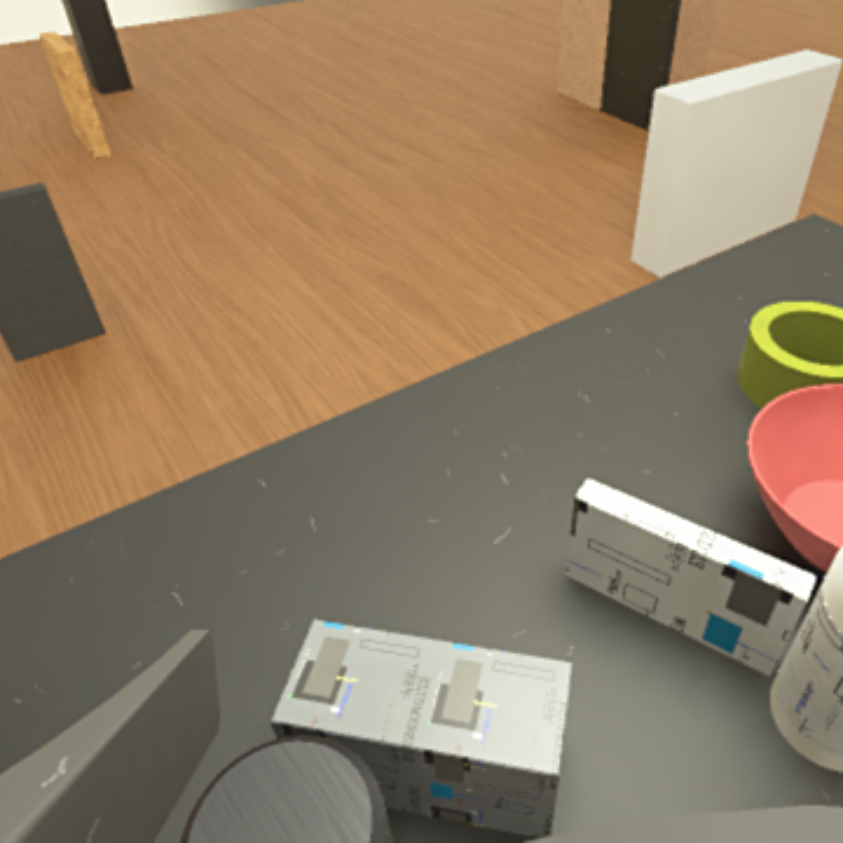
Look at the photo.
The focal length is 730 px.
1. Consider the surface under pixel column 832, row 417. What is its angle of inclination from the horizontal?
Approx. 61°.
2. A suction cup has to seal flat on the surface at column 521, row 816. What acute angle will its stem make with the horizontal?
Approx. 0°.
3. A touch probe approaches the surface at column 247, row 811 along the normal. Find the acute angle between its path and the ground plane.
Approx. 90°.
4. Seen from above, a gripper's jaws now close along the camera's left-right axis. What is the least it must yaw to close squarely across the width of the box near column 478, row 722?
Approx. 72°.
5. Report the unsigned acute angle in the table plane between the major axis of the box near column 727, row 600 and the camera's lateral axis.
Approx. 36°.
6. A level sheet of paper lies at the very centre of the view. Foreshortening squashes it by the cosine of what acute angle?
Approx. 49°.
